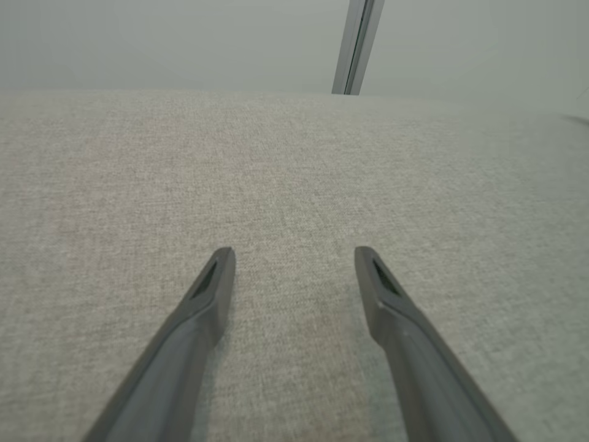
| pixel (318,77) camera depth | 598 millimetres. |
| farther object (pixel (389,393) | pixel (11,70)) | Pixel (11,70). |
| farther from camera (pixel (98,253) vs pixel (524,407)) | Pixel (98,253). |
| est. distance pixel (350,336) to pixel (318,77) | 592 millimetres. |
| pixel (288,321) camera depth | 102 millimetres. |
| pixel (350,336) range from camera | 100 millimetres. |
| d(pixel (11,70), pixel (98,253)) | 575 millimetres. |
